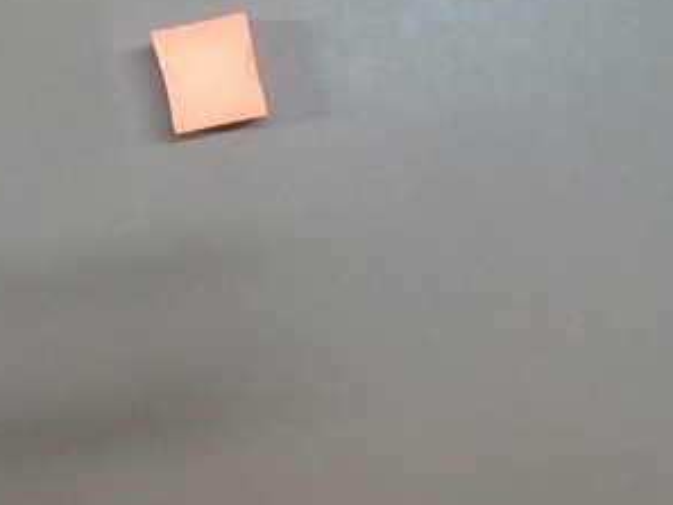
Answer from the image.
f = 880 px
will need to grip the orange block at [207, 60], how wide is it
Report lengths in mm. about 59 mm
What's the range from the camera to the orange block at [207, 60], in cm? about 55.5 cm
